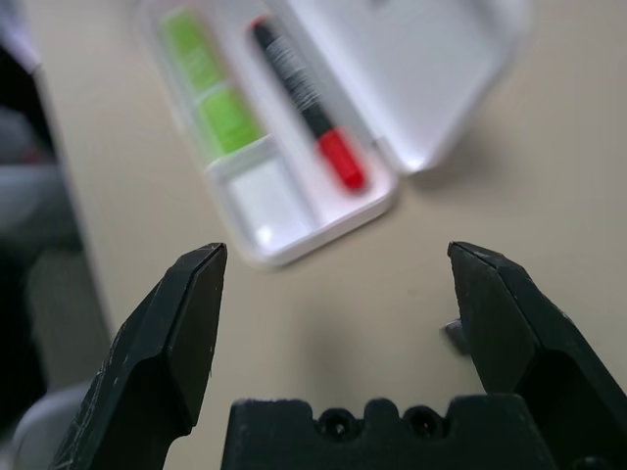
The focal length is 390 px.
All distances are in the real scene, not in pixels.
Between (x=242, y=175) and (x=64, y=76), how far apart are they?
0.511 ft

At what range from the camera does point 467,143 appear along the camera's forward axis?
0.682 ft

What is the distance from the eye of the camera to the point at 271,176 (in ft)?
0.68

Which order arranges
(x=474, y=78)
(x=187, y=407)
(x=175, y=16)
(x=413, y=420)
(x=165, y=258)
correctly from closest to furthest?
(x=413, y=420) → (x=187, y=407) → (x=474, y=78) → (x=165, y=258) → (x=175, y=16)

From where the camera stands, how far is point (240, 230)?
20.1 cm

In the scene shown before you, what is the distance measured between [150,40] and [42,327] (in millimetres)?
294

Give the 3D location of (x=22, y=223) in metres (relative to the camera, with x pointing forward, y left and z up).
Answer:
(0.369, 0.278, 0.010)

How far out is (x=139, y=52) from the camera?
25.5 centimetres

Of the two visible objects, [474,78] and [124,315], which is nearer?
[474,78]

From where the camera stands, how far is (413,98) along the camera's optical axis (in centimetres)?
17.0

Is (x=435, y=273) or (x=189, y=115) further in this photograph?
(x=189, y=115)

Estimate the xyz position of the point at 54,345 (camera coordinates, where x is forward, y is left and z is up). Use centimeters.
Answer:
(37.8, 25.2, -11.1)

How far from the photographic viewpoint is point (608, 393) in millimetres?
67

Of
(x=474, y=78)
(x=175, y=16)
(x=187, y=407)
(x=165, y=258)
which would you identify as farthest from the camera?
(x=175, y=16)

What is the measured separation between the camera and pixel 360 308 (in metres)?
0.18

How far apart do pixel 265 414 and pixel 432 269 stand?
0.14 m

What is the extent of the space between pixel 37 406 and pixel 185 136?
0.26 metres

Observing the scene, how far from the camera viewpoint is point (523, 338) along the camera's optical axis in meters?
0.08

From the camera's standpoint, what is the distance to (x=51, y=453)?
0.943 feet

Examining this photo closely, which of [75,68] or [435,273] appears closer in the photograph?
[435,273]

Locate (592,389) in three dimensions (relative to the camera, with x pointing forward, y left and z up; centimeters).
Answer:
(6.8, -5.1, -2.8)

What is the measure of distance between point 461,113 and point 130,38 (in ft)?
0.75

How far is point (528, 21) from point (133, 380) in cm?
26.9
